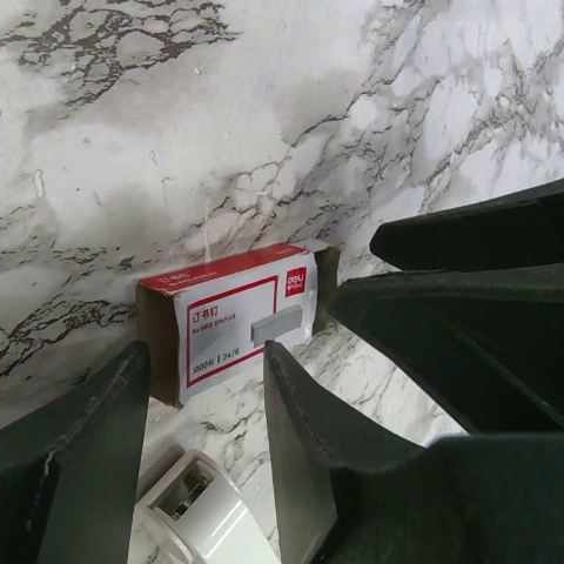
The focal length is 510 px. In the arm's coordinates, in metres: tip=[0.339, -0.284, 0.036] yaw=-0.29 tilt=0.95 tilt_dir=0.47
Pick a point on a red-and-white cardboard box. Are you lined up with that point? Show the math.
Red-and-white cardboard box: pixel (220, 306)
Where the gripper would land, going straight down: (193, 347)
Error right in the picture ≈ 0.010 m
Error up in the picture ≈ 0.010 m
Picture right, in the arm's axes = (cos(yaw), sin(yaw)) = (cos(-0.29), sin(-0.29)) = (0.958, -0.286)
Picture up, in the arm's axes = (-sin(yaw), cos(yaw)) = (0.286, 0.958)
Move = error right * picture right + error up * picture up = 0.010 * (0.958, -0.286) + 0.010 * (0.286, 0.958) = (0.012, 0.007) m
New position = tip + move = (0.339, -0.284) + (0.012, 0.007) = (0.351, -0.277) m
Distance to move = sqrt(0.012^2 + 0.007^2) = 0.014 m
Lined up (within 0.02 m)? 0.014 < 0.02, so yes
